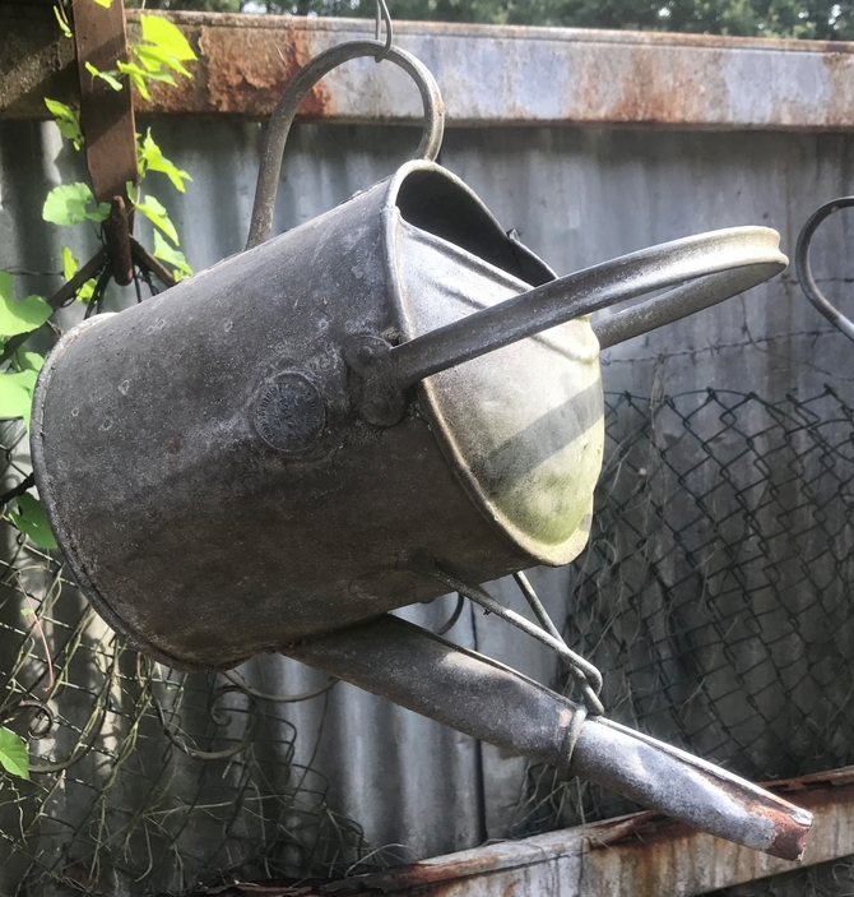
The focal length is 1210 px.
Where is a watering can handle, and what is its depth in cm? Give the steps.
Pixel: (302, 92)
Edges: (246, 240), (417, 59)
Apparent size = sqrt((417 - 246)**2 + (240 - 59)**2) = 249 px
Actual size ~ 16.3 cm
Distance = focal length * actual size / apparent size = 1210 * 16.3 / 249 = 79.2 cm
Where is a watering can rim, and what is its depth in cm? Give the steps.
Pixel: (432, 382)
Edges: (417, 160), (535, 562)
Apparent size = sqrt((535 - 417)**2 + (562 - 160)**2) = 419 px
Actual size ~ 22.0 cm
Distance = focal length * actual size / apparent size = 1210 * 22.0 / 419 = 63.5 cm
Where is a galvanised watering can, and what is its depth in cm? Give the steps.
Pixel: (376, 456)
Edges: (102, 315), (810, 819)
Apparent size = sqrt((810 - 102)**2 + (819 - 315)**2) = 869 px
Actual size ~ 47.3 cm
Distance = focal length * actual size / apparent size = 1210 * 47.3 / 869 = 65.9 cm
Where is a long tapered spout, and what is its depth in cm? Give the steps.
Pixel: (555, 731)
Edges: (287, 647), (803, 838)
Apparent size = sqrt((803 - 287)**2 + (838 - 647)**2) = 550 px
Actual size ~ 30.7 cm
Distance = focal length * actual size / apparent size = 1210 * 30.7 / 550 = 67.5 cm
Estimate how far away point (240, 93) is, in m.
1.016
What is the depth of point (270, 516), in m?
0.645
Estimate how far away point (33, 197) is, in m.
0.983
